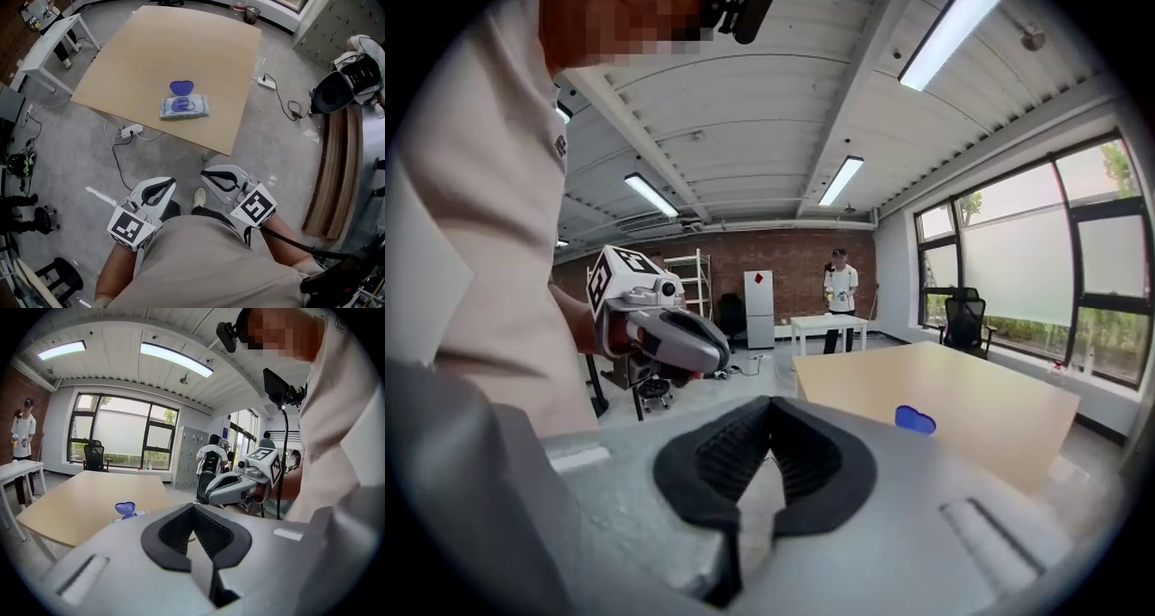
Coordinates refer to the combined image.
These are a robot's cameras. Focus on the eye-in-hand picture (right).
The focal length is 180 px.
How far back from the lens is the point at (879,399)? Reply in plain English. Depth: 0.56 metres.
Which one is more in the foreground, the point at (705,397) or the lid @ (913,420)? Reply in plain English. Should be the lid @ (913,420).
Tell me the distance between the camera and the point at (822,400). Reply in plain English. Close to 0.61 metres.
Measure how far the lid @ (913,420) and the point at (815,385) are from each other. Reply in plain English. About 0.42 metres, straight-line.
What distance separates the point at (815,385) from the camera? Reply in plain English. Around 0.72 metres.
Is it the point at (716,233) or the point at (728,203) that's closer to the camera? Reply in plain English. The point at (728,203) is closest.
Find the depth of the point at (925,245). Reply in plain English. Roughly 2.82 metres.
